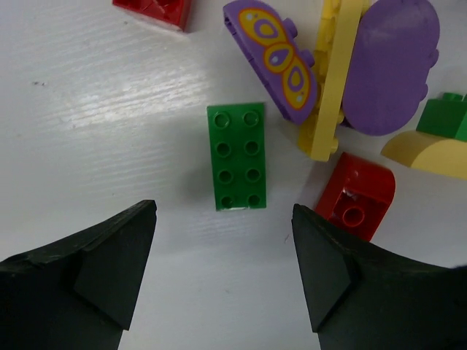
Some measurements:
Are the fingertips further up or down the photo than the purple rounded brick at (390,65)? down
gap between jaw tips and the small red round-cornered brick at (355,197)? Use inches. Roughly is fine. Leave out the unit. 3
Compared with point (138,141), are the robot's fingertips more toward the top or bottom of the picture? bottom
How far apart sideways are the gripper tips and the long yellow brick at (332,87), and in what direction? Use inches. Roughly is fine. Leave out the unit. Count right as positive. +2
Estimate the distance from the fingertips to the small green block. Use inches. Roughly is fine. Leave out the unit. 5
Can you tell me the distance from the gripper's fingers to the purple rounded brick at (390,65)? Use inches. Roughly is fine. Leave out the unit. 4
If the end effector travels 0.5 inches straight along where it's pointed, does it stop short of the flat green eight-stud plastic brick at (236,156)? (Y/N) Y
